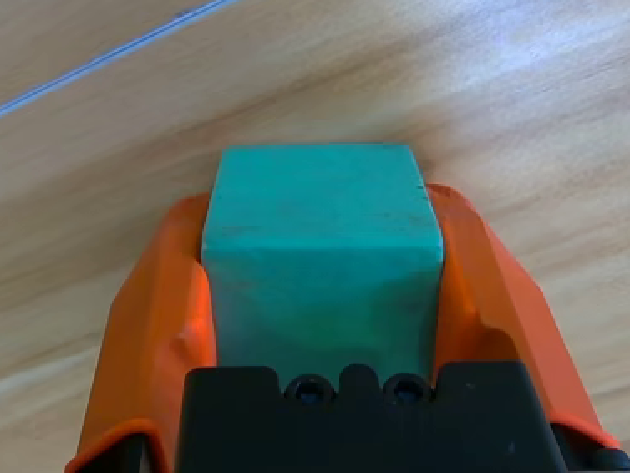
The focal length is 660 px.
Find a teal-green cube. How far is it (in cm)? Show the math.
Location: (321, 239)
Endpoints: (203, 264), (442, 264)
Size in pixels = 442 - 203 = 239 px
Physical size ≈ 3.9 cm
Depth = focal length · physical size / size in pixels = 660 · 3.9 / 239 = 10.8 cm
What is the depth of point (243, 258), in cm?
10.8
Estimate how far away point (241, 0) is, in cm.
12.8
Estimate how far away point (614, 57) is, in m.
0.129
